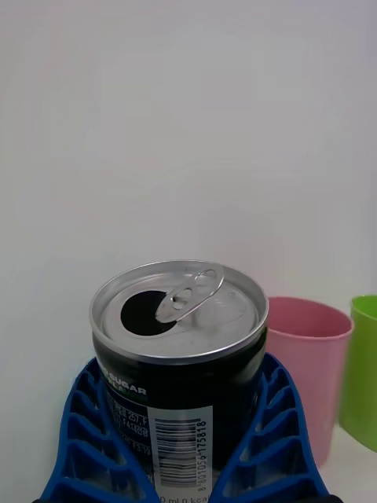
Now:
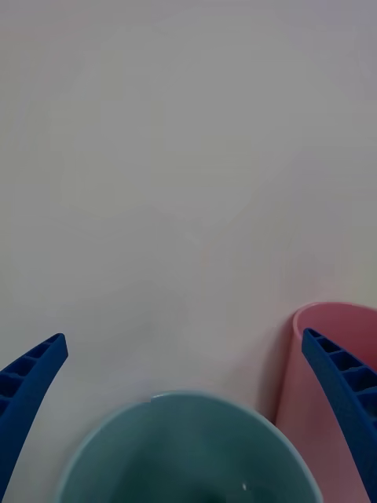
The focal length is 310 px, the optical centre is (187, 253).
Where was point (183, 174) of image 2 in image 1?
[153, 196]
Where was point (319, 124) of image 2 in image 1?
[245, 166]
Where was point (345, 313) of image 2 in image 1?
[287, 304]
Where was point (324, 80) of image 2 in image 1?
[245, 139]
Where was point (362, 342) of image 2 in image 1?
[303, 327]
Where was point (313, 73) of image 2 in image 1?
[236, 135]
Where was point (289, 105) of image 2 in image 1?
[221, 155]
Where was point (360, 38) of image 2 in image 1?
[266, 114]
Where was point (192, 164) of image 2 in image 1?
[158, 191]
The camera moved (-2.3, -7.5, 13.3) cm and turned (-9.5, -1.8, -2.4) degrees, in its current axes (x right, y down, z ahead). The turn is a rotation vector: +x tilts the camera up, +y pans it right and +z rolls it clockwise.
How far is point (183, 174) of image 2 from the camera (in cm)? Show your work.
In image 1: (153, 196)
Lens distortion: small
With the camera's turn undone = (153, 196) rotated by (9.5, 1.8, 2.4) degrees = (165, 140)
Parallax in y = 140 − 174 = -34 px
Pixels from centre = 140 − 253 = -113 px
Depth = (focal length × move down − pixels from centre × move ahead) / parallax = (310 × (-7.5) − (-113) × 13.3) / (-34) = (-2325 − (-1502.9)) / (-34) = -822.1 / (-34) = 24.2 cm
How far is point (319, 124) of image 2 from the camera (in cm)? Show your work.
In image 1: (245, 166)
Lens distortion: small
With the camera's turn undone = (245, 166) rotated by (9.5, 1.8, 2.4) degrees = (264, 109)
Parallax in x = 264 − 319 = -55 px
Pixels from centre = 264 − 187 = 77 px
Depth = (focal length × move right − pixels from centre × move ahead) / parallax = (310 × (-2.3) − 77 × 13.3) / (-55) = (-713 − 1024.1) / (-55) = -1737.1 / (-55) = 31.6 cm
